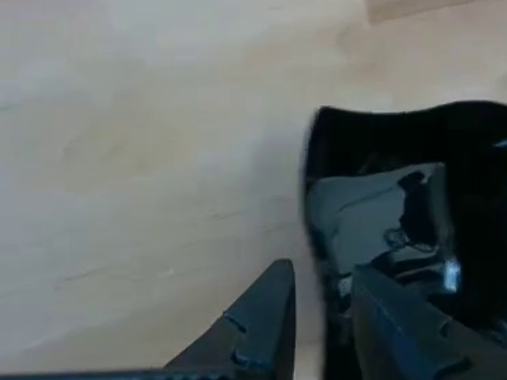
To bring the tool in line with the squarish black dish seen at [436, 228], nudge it right.
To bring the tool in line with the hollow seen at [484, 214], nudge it right.
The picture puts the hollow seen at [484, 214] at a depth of 6.4 inches.
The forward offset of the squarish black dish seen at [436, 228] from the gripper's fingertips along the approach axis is 2.4 inches.
